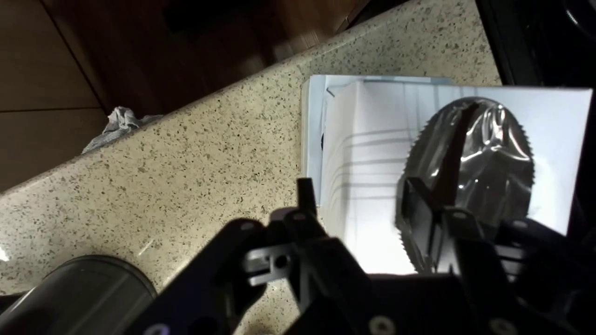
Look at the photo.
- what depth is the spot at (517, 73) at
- 40.0 cm
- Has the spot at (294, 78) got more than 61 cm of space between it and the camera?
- no
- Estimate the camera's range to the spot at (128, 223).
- 43.3 cm
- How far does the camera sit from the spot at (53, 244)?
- 43.5 cm
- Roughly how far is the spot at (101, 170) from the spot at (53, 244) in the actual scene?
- 12.0 cm
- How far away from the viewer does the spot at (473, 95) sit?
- 16.5 cm
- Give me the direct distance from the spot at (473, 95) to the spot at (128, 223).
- 41.7 cm
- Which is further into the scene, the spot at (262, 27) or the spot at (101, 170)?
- the spot at (262, 27)
